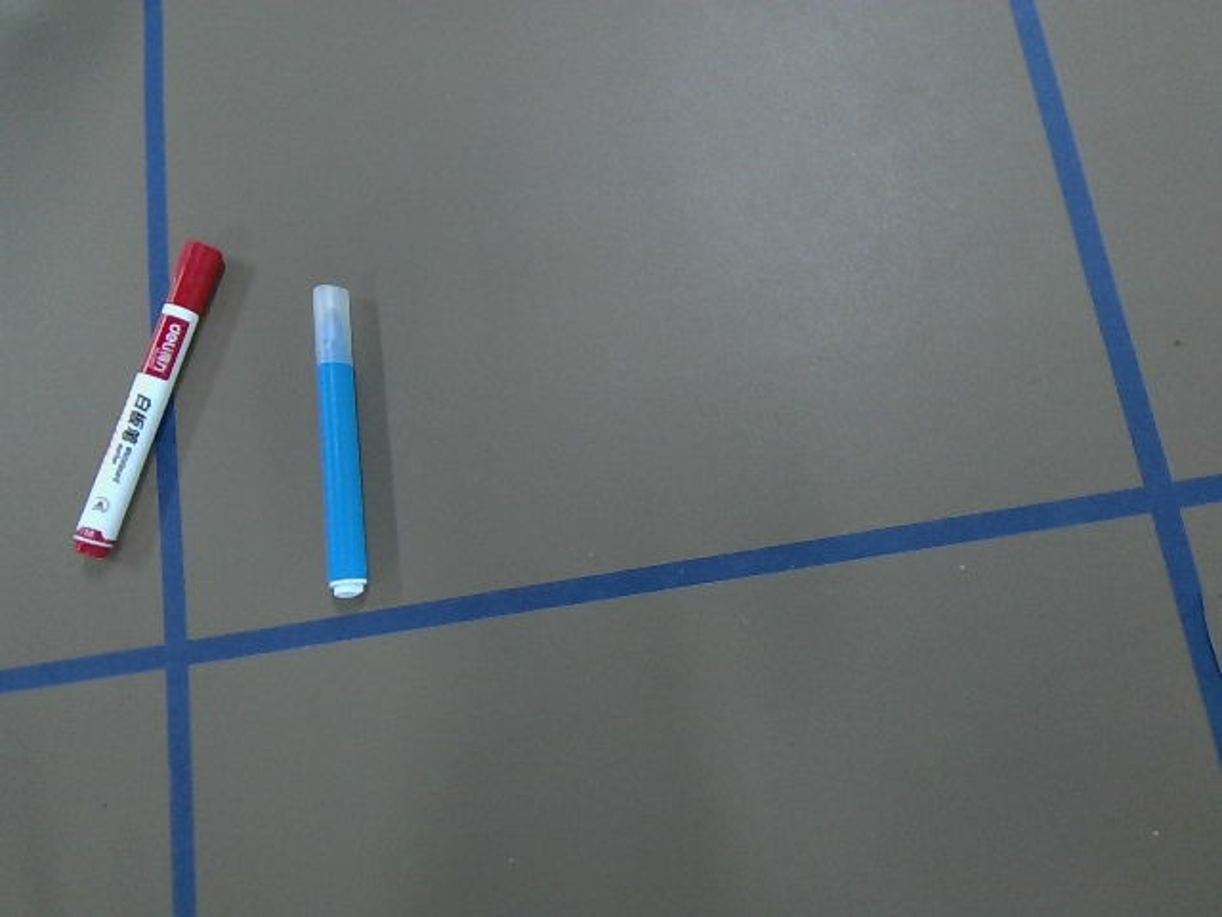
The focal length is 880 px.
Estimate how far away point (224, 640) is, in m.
0.367
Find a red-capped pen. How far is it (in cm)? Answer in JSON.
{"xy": [140, 425], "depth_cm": 37.9}
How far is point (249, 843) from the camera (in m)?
0.348
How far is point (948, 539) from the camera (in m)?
0.335
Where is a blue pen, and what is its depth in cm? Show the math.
Pixel: (340, 451)
Opposite edges: (332, 284), (349, 599)
Span in the image = √((349 - 332)² + (599 - 284)²) = 315 px
Actual span ≈ 13.5 cm
Depth = focal length × actual span / span in the image = 880 × 13.5 / 315 = 37.7 cm
